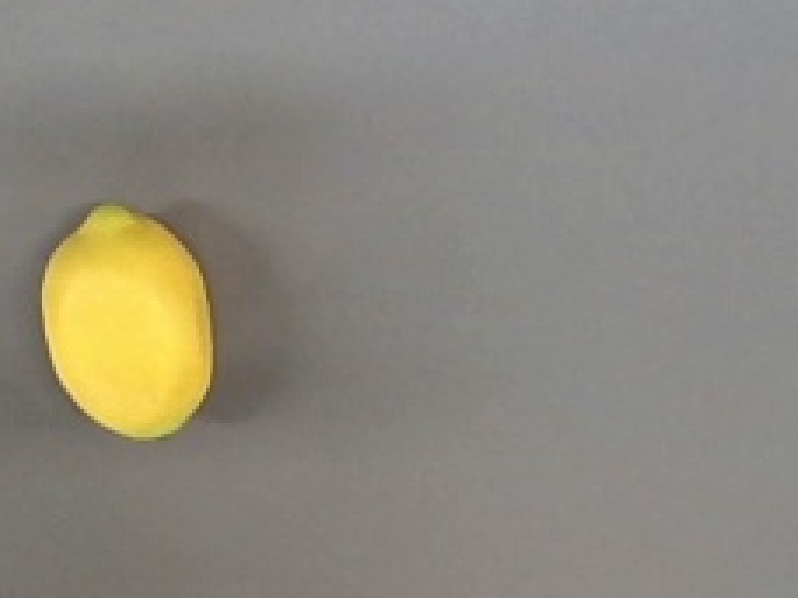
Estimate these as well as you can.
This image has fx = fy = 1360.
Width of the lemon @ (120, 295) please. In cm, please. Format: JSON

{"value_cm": 6.1}

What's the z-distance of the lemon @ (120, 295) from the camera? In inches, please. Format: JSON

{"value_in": 19.4}

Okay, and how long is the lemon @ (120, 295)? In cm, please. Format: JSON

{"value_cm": 8.6}

